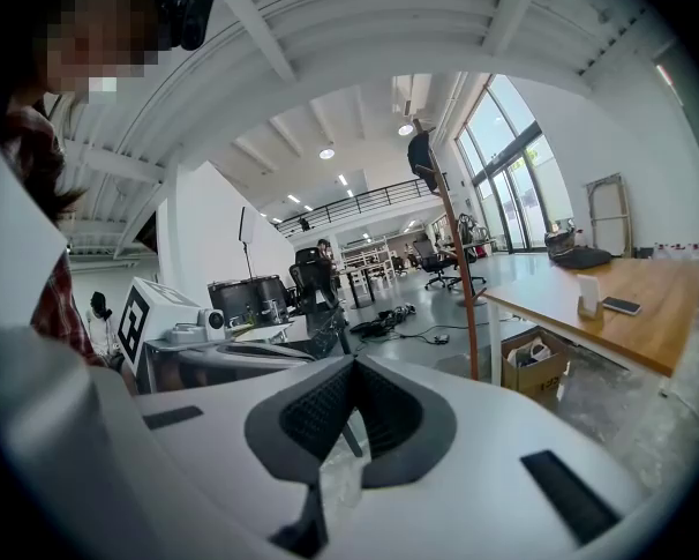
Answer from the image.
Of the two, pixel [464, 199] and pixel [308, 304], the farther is pixel [464, 199].
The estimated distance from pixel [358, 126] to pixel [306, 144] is 1.81 metres.
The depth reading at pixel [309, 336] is 0.78 metres.
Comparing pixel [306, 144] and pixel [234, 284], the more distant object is pixel [306, 144].
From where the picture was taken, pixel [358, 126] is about 4.50 metres away.
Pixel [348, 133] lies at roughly 4.69 metres from the camera.
